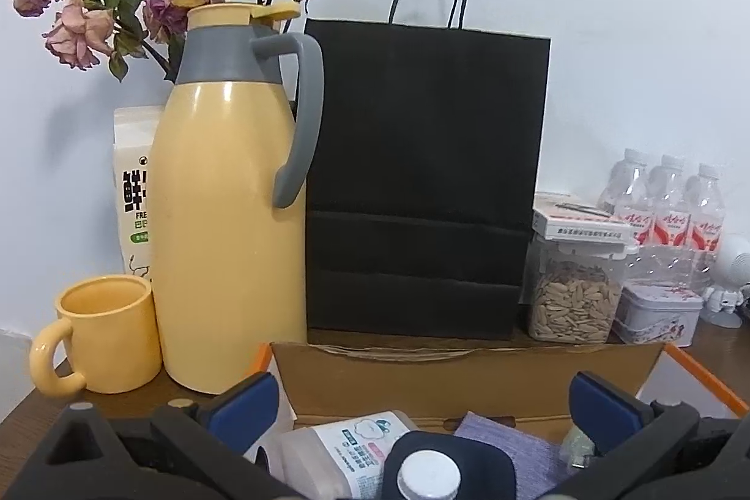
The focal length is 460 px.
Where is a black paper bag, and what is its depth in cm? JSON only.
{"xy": [422, 172], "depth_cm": 45.5}
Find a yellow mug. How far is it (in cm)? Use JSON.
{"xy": [104, 338], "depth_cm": 30.0}
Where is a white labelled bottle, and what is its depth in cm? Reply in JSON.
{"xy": [345, 451], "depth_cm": 24.4}
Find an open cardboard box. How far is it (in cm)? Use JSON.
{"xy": [465, 374], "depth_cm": 33.1}
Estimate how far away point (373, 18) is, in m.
0.50
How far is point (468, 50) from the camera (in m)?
0.42
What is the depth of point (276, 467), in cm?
24.4
